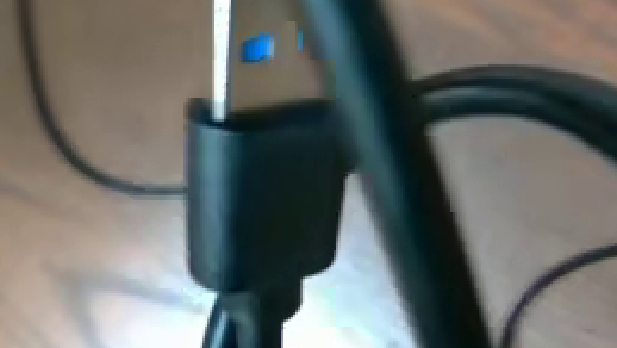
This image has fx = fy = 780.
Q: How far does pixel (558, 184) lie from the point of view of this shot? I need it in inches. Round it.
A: 14 in
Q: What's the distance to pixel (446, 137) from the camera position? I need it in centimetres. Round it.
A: 37 cm
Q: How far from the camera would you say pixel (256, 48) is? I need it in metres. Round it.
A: 0.09 m
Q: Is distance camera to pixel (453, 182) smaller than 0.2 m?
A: no
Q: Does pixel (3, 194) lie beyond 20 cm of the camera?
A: yes
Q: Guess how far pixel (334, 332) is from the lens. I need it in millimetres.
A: 391 mm
